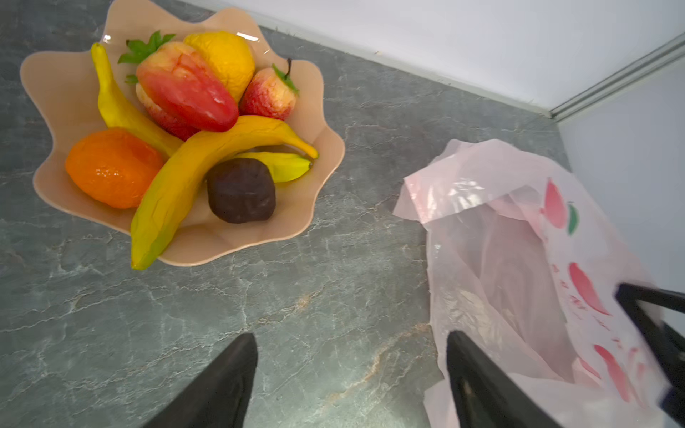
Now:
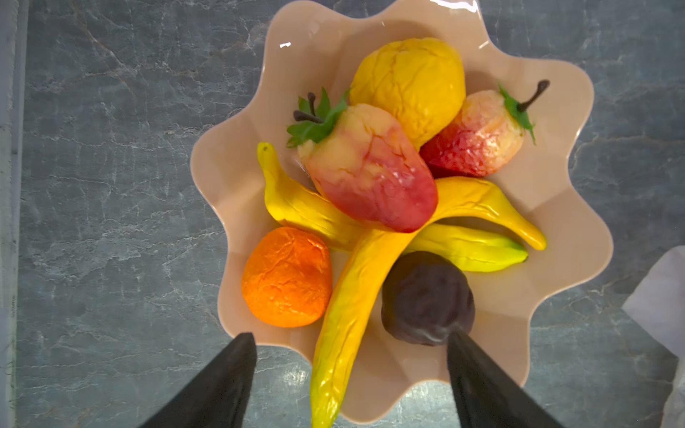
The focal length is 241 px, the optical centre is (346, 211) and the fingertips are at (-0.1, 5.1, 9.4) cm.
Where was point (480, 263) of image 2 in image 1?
[282, 167]
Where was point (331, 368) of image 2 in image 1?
[152, 207]
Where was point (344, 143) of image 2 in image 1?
[162, 54]
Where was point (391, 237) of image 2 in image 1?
[208, 135]
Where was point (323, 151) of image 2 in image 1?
[147, 58]
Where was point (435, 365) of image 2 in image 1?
[254, 235]
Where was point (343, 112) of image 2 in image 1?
[162, 42]
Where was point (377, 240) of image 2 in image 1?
[197, 136]
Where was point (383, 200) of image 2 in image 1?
[192, 92]
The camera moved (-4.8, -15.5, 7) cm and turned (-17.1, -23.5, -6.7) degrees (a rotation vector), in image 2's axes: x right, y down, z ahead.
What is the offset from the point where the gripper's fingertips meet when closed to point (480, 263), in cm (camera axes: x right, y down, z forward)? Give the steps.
In image 1: (282, 167)
Lens distortion: small
Corrected for the turn = (282, 167) rotated by (17.1, 23.5, 6.7) degrees = (392, 85)
Shift in y = 85 − 263 = -178 px
Pixels from centre = 85 − 211 = -126 px
Depth = (focal length × move down − pixels from centre × move ahead) ÷ shift = (241 × (-15.5) − (-126) × 7) ÷ (-178) = (-3735.5 − (-882)) ÷ (-178) = -2853.5 ÷ (-178) = 16.0 cm
Right of the camera ≈ 8.9 cm
Down from the camera ≈ 3.2 cm
From the fingertips = (right, down, depth) − fingertips = (8.9, 3.2, 16.0) − (-0.1, 5.1, 9.4) = (9.0, -1.9, 6.6) cm
Is that point where the fingertips would close? no
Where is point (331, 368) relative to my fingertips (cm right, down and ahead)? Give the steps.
In image 1: (152, 207)
Lens distortion: small
Corrected for the turn = (152, 207) rotated by (17.1, 23.5, 6.7) degrees = (279, 125)
Shift in y = 125 − 368 = -243 px
Pixels from centre = 125 − 211 = -86 px
Depth = (focal length × move down − pixels from centre × move ahead) ÷ shift = (241 × (-15.5) − (-86) × 7) ÷ (-243) = (-3735.5 − (-602)) ÷ (-243) = -3133.5 ÷ (-243) = 12.9 cm
Right of the camera ≈ -0.8 cm
Down from the camera ≈ 7.9 cm
From the fingertips = (right, down, depth) − fingertips = (-0.8, 7.9, 12.9) − (-0.1, 5.1, 9.4) = (-0.7, 2.8, 3.5) cm
Is that point where the fingertips would close? no
